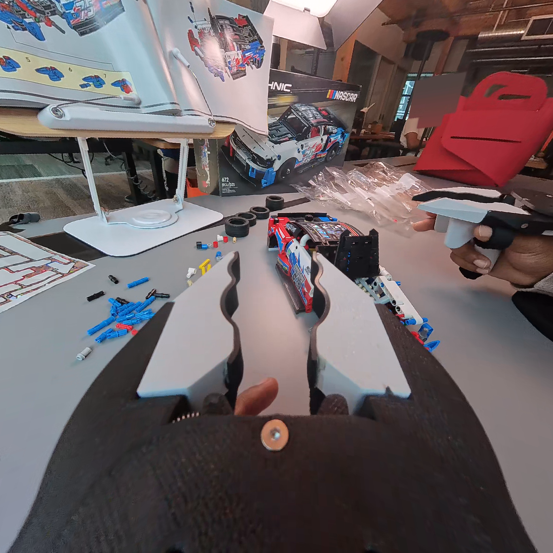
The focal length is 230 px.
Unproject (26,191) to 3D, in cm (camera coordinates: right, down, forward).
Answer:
(-250.9, -84.7, 232.4)

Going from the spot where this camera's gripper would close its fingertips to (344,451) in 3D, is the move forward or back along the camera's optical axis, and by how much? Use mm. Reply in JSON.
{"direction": "back", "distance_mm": 105}

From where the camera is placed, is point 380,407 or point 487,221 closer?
point 380,407

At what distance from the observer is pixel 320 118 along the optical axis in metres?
0.589

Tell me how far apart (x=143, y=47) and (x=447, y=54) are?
7.320 meters

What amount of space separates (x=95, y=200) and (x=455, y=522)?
0.486 meters

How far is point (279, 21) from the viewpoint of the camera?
1.583ft

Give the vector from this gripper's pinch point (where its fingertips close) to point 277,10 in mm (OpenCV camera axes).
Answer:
(1, -539, 330)

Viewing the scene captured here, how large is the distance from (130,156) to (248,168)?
1530 millimetres

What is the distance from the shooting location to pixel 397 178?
64.6 cm

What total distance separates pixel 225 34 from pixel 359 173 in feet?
1.295

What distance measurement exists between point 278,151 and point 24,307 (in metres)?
0.558

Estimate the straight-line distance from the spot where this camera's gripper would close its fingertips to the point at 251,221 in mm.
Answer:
314

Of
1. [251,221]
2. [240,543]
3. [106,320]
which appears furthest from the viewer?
[251,221]

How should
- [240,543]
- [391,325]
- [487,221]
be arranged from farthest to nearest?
[487,221]
[391,325]
[240,543]

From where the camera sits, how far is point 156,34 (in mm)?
304

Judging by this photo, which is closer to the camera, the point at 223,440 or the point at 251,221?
the point at 223,440

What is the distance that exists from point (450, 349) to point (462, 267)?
12.9cm

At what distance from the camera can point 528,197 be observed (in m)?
0.270

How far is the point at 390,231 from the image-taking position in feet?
1.637

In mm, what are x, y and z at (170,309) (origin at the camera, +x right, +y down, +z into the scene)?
(-41, 13, 89)

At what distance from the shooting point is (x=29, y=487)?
0.428ft

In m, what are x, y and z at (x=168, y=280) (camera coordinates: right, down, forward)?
(-0.137, 0.005, 0.293)

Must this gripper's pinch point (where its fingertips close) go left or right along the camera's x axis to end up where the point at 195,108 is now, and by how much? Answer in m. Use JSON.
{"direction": "left", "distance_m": 0.124}

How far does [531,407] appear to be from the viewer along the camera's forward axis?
0.199 metres

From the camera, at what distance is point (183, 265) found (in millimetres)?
322

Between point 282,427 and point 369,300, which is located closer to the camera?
point 282,427
